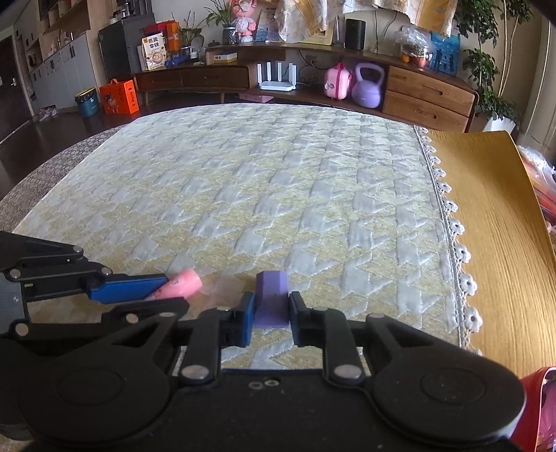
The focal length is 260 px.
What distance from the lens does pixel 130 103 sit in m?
1.784

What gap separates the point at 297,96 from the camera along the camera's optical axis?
1.406 metres

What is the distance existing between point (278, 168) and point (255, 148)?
0.054 m

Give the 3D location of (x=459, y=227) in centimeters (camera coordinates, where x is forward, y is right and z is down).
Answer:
(21.6, 19.2, -1.0)

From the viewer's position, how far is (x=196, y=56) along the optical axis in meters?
1.585

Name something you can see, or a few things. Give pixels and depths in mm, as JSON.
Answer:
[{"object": "wood-grain mat", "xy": [493, 223], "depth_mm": 221}, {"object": "quilted yellow-and-white cloth", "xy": [278, 195], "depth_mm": 248}]

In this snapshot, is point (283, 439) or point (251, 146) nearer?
point (283, 439)

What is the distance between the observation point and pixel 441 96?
0.995 metres

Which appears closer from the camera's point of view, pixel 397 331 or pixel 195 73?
pixel 397 331

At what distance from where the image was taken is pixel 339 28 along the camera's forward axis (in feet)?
3.870

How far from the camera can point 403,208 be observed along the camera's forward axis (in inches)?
9.25

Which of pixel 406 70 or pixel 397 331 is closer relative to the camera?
pixel 397 331

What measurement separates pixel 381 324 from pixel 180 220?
0.646 feet

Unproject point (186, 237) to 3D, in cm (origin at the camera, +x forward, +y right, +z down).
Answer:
(21.4, -7.4, 0.0)

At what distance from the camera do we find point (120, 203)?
9.87 inches

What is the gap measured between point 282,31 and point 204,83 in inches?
25.93

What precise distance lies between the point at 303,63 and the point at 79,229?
178.1cm

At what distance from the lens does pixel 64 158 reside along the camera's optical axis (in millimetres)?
366
